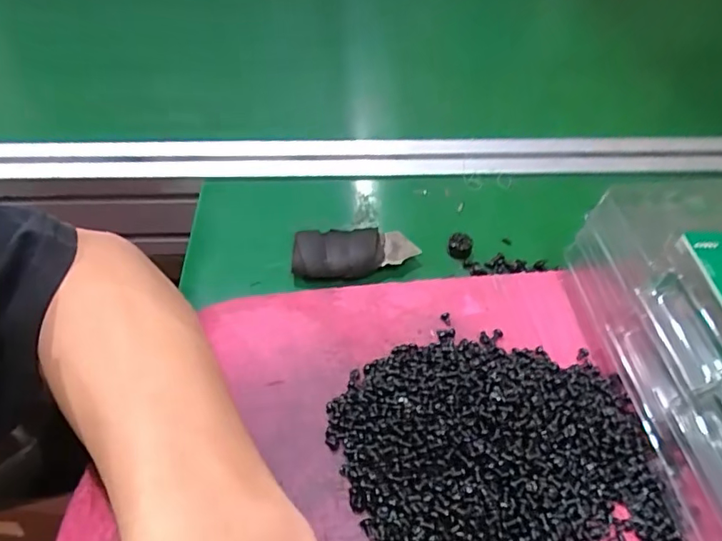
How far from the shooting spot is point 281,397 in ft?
0.85

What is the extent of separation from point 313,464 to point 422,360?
0.07 meters

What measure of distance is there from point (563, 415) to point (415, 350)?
0.240 feet

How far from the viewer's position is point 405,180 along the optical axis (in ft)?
1.23

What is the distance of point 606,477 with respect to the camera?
237mm

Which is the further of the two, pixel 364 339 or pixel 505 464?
pixel 364 339

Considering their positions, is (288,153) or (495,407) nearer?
(495,407)

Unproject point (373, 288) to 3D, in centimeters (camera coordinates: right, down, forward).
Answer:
(0.7, 1.0, 30.2)

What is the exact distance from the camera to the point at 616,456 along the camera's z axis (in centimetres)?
24.1

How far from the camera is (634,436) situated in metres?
0.25

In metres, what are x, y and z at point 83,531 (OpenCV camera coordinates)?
(-0.113, 0.107, 0.223)

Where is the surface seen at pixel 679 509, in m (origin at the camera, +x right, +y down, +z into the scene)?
(0.133, 0.100, 0.234)

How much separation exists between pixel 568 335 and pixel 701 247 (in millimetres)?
74

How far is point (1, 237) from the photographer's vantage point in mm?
252

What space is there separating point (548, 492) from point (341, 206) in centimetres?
20.4

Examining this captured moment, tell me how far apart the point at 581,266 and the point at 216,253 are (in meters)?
0.21

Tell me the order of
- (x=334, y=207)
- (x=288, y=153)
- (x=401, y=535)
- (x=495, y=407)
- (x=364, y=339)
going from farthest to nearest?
(x=288, y=153), (x=334, y=207), (x=364, y=339), (x=495, y=407), (x=401, y=535)

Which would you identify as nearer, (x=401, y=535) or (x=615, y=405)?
(x=401, y=535)

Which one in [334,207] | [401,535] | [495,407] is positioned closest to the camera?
[401,535]

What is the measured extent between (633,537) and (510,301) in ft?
0.40

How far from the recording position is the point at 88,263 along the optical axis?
0.27 metres

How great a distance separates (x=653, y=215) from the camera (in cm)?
29.5

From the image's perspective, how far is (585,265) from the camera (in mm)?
305
